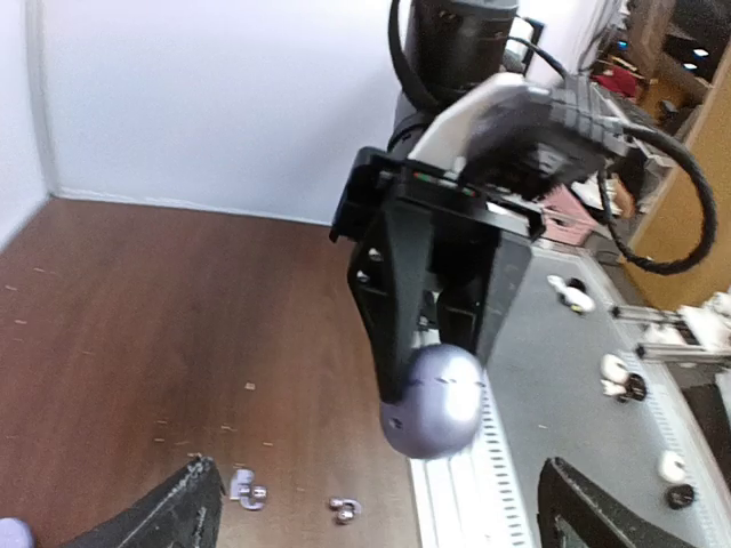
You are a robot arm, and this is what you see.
Depth-wise, the surface at (222, 413) or the surface at (660, 414): which comes first?
=> The surface at (222, 413).
Identify whichever of the surface at (535, 279) and the surface at (72, 364) lies farther from the camera.
=> The surface at (535, 279).
Distance of the surface at (620, 466) relative to the surface at (535, 279)? Round it.
=> 41 centimetres.
Please tell me the depth of the surface at (620, 466) as seen from the camera. Round it.
=> 43 centimetres.
Need the farther of the surface at (602, 268) and the surface at (427, 118) from the camera.
=> The surface at (602, 268).
How far off is the surface at (660, 414) from the surface at (427, 118)? Round it.
=> 63 centimetres.
How far from the surface at (222, 413) is the surface at (72, 364)? Round it.
=> 22 centimetres.
